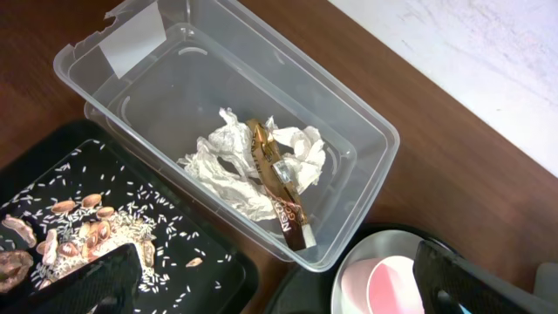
> In the left-right direction, how far is the shallow black tray at x=80, y=146 from the fingers? A rough figure will do. Answer in a sentence.
The arm's lateral step to align the jaws with the shallow black tray at x=80, y=146 is 9 inches left.
> Depth of the shallow black tray at x=80, y=146 from the viewer? A rough figure will do. Answer in a sentence.
The camera's distance to the shallow black tray at x=80, y=146 comes out to 13 inches.
